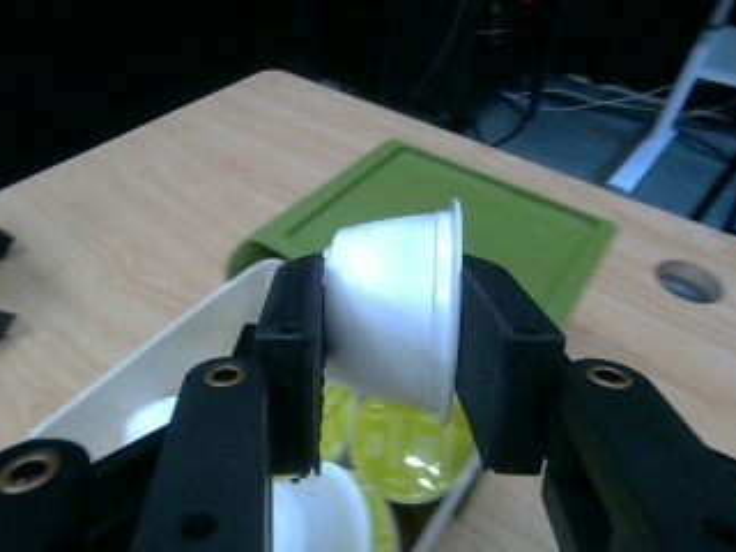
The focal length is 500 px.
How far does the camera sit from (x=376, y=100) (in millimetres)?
1803

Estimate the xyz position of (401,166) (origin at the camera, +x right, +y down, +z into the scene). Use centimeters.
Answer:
(1.9, -6.3, 29.2)

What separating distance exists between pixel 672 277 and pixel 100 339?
45.9 cm

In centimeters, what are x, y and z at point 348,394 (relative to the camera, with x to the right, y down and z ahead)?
(-0.9, 5.2, 22.0)

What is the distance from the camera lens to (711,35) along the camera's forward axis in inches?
57.96

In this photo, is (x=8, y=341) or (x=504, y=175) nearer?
(x=8, y=341)

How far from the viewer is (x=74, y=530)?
5.1cm

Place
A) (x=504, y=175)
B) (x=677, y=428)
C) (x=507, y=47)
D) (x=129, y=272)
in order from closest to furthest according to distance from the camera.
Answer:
(x=677, y=428) → (x=129, y=272) → (x=504, y=175) → (x=507, y=47)

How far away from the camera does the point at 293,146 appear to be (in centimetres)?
53.5

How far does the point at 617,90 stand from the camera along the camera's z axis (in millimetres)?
1964

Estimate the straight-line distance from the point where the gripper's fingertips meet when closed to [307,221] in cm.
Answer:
14.2

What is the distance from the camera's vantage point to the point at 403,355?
0.093 metres

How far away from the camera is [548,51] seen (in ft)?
4.911

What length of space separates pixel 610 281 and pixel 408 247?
1.191 feet

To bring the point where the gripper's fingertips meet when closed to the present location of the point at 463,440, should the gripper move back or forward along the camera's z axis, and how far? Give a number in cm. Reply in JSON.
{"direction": "forward", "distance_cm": 8.1}

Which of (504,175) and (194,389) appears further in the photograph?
(504,175)

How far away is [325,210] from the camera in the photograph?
0.257 metres

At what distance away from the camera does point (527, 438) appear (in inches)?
3.08

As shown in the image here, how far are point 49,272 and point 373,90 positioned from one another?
158.0 cm

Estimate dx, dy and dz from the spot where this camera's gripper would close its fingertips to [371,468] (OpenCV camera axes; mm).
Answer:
(-1, 71, 88)

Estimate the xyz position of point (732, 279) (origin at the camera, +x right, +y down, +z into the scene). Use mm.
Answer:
(292, 3, 417)

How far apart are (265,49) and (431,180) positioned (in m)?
1.378

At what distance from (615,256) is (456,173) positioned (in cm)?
21.5

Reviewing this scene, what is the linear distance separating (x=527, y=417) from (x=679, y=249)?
438 mm

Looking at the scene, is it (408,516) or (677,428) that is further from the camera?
(408,516)

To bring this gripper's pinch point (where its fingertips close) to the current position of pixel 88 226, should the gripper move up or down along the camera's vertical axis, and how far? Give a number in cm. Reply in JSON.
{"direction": "up", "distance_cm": 5.1}

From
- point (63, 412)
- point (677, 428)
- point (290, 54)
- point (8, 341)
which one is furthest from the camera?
point (290, 54)
